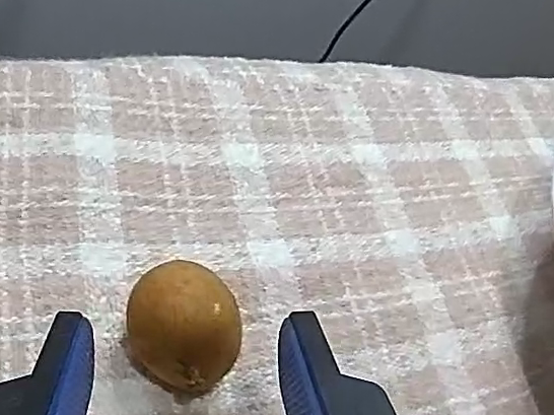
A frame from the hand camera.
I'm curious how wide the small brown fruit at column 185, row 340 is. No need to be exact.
3 cm
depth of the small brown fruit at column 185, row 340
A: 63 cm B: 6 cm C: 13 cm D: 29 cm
C
